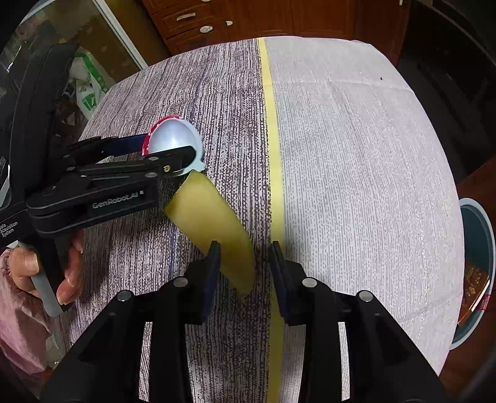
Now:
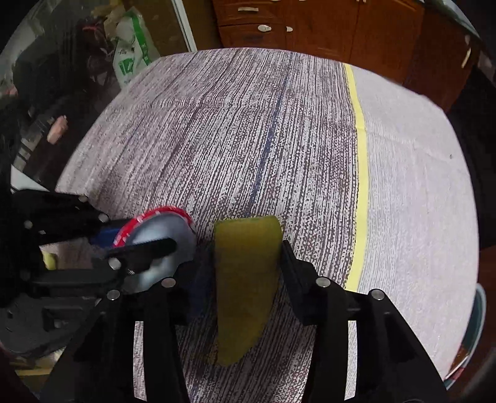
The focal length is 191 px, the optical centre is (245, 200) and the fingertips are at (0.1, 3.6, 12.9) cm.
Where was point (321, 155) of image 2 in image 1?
[231, 116]
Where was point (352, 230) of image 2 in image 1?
[265, 163]
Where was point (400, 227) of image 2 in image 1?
[320, 148]
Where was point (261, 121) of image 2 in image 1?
[184, 109]
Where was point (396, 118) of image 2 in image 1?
[308, 64]
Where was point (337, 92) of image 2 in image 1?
[248, 64]
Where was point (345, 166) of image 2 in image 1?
[253, 117]
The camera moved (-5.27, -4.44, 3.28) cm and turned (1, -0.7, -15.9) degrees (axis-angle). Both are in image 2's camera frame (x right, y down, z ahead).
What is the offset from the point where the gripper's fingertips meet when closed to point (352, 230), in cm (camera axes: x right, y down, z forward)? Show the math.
In image 1: (265, 163)
Lens distortion: too large to triangulate
Estimated depth ≈ 12.3 cm
Right of the camera ≈ 7.9 cm
Down from the camera ≈ 2.2 cm
From the fingertips = (right, down, depth) - fingertips = (7.9, 2.2, 12.3) - (0.1, 3.6, 12.9) = (7.8, -1.4, -0.6) cm
Would the fingertips close on that exact spot? no
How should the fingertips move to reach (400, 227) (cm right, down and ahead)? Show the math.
In image 1: (320, 148)
Lens distortion: too large to triangulate
Estimated depth ≈ 11.7 cm
Right of the camera ≈ 12.8 cm
Down from the camera ≈ 2.2 cm
From the fingertips = (right, down, depth) - fingertips = (12.8, 2.2, 11.7) - (0.1, 3.6, 12.9) = (12.7, -1.4, -1.2) cm
Would the fingertips close on that exact spot? no
